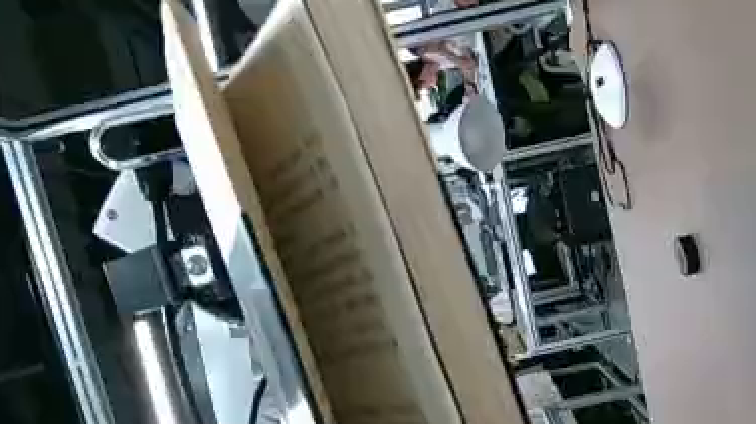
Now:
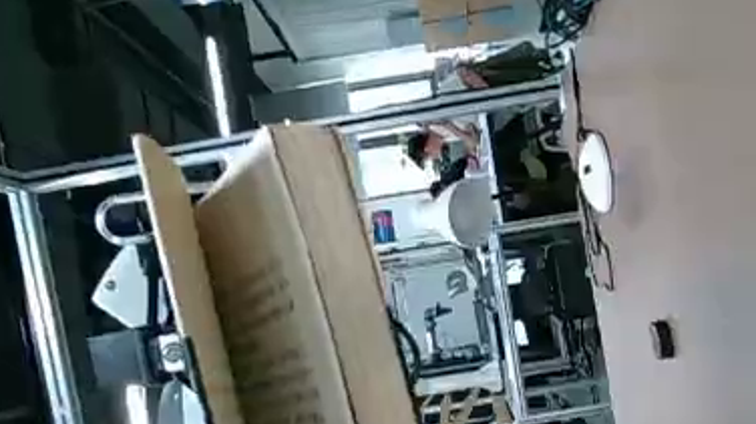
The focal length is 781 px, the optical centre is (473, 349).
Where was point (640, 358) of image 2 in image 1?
[662, 276]
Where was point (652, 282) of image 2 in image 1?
[671, 196]
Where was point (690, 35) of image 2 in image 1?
out of view
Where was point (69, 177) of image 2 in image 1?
[61, 123]
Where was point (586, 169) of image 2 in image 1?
[598, 82]
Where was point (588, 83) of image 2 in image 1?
out of view
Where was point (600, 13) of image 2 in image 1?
out of view
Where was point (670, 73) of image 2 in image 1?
out of view
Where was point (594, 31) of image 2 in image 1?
out of view
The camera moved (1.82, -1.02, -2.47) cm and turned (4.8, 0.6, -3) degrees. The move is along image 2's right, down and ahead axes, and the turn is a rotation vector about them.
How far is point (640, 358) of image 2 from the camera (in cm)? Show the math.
In image 1: (662, 276)
Lens distortion: small
Corrected for the turn = (662, 276) rotated by (-4.8, -0.6, 3) degrees = (654, 351)
Disparity in x = 654 − 640 = 14 px
Pixels from centre = 654 − 473 = 181 px
Depth = (focal length × move right − pixels from centre × move ahead) / disparity = (781 × 1.82 − 181 × (-2.47)) / 14 = (1421.42 − (-447.07)) / 14 = 1868.49 / 14 = 133.5 cm
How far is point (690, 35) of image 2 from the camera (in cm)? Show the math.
In image 1: out of view, so can't triangulate
Depth ≈ 82.3 cm
